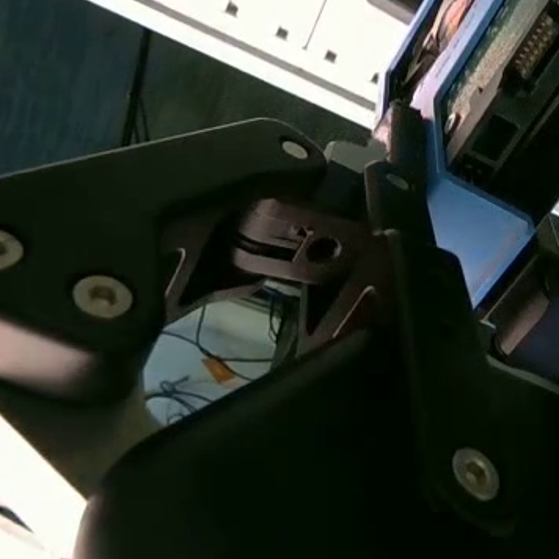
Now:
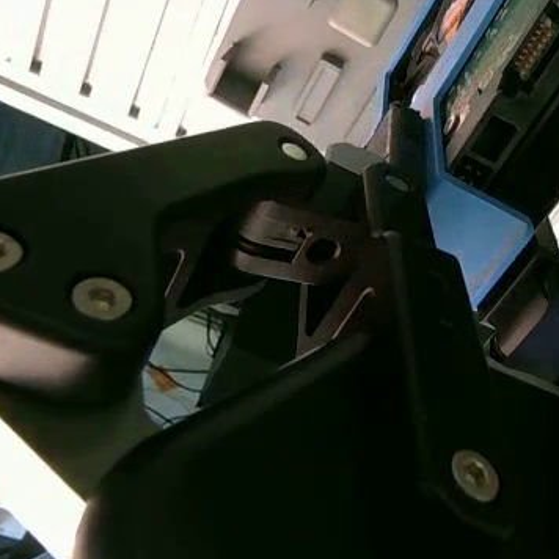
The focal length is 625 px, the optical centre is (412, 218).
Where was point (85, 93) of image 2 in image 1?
[231, 13]
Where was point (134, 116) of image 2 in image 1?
[282, 38]
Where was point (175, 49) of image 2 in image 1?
out of view
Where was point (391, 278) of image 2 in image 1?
on the gripper
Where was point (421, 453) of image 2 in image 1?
on the gripper
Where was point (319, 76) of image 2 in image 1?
out of view
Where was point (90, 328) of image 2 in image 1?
on the gripper
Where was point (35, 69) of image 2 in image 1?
out of view
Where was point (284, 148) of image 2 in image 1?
on the gripper
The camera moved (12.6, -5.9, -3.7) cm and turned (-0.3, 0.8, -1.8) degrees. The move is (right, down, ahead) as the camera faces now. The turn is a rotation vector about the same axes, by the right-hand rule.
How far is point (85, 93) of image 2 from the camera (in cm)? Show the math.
Same point in image 1: (231, 13)
Lens distortion: small
Without the rotation = (231, 13) rotated by (0.3, -0.8, 1.8) degrees = (228, 3)
Shift in x = 228 − 85 = 143 px
Pixels from centre = 228 − 412 = -184 px
Depth = (focal length × move right − pixels from centre × move ahead) ÷ shift = (625 × 12.6 − (-184) × (-3.7)) ÷ 143 = (7875 − 680.8) ÷ 143 = 7194.2 ÷ 143 = 50.3 cm
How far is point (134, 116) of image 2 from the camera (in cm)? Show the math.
Same point in image 1: (282, 38)
Lens distortion: small
Without the rotation = (282, 38) rotated by (0.3, -0.8, 1.8) degrees = (278, 30)
Shift in x = 278 − 134 = 144 px
Pixels from centre = 278 − 412 = -134 px
Depth = (focal length × move right − pixels from centre × move ahead) ÷ shift = (625 × 12.6 − (-134) × (-3.7)) ÷ 144 = (7875 − 495.8) ÷ 144 = 7379.2 ÷ 144 = 51.2 cm
